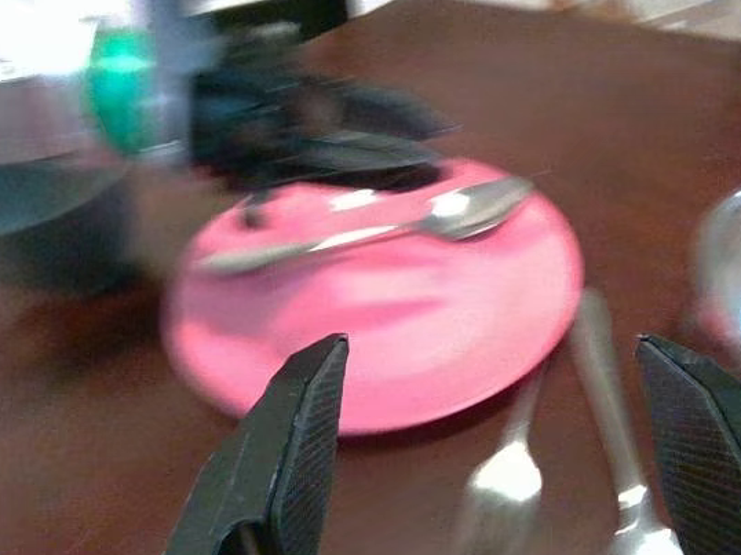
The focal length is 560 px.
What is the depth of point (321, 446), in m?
0.09
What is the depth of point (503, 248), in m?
0.31
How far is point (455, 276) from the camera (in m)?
0.30
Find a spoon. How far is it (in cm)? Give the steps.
Pixel: (468, 211)
Edge pixels: (219, 274), (525, 198)
Apparent size = √((525 - 219)² + (274 - 198)²) = 315 px
Physical size ≈ 17.7 cm
Distance = focal length · physical size / apparent size = 560 · 17.7 / 315 = 31.5 cm
